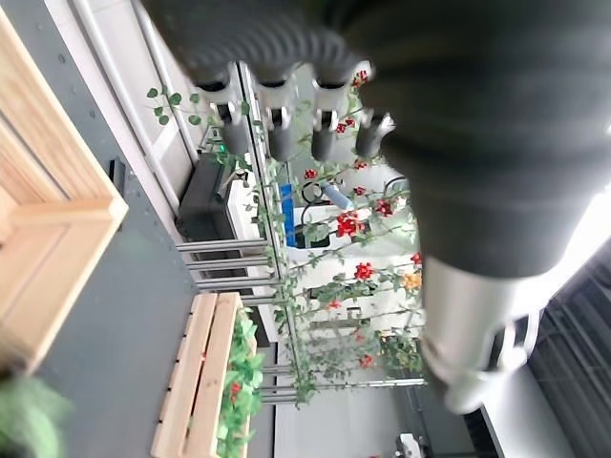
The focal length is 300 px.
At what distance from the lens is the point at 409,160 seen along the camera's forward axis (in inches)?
2.55

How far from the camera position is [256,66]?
82mm

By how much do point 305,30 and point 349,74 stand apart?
1.52 inches

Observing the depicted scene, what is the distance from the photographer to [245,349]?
0.85 metres

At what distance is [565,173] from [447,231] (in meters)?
0.02

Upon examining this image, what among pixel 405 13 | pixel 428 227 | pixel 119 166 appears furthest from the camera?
pixel 119 166

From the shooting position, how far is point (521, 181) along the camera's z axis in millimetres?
53

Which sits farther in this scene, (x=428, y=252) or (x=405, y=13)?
(x=428, y=252)

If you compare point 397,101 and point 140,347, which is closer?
point 397,101

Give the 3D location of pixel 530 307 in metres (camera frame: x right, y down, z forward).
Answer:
(0.052, 0.015, 0.072)

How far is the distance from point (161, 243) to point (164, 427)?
390 millimetres

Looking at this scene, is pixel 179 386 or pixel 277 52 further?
pixel 179 386

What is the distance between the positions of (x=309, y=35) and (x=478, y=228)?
0.06 m

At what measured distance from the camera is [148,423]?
1.908 feet

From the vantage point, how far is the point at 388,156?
7.1 centimetres

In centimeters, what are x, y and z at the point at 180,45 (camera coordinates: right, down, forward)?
(-3.3, -5.0, 7.5)

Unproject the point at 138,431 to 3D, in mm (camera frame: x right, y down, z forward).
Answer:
(-313, 336, 541)

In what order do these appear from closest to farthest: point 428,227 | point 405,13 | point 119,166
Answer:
point 405,13, point 428,227, point 119,166

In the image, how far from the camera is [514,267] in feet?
0.21

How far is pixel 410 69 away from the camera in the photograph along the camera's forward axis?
54 mm

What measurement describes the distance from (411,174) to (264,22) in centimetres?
4.8

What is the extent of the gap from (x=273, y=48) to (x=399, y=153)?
0.135 ft

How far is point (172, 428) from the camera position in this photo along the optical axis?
0.62 meters
